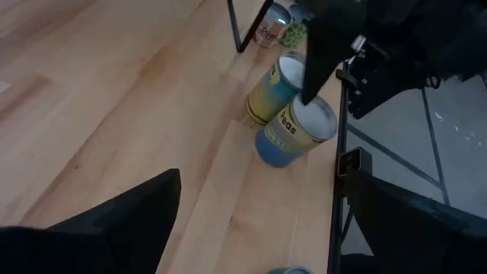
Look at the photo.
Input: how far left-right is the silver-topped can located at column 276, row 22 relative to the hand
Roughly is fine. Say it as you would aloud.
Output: four centimetres right
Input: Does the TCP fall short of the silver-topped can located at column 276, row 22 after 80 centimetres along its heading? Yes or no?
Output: no
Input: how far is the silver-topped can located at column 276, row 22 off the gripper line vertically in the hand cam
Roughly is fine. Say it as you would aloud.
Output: ten centimetres up
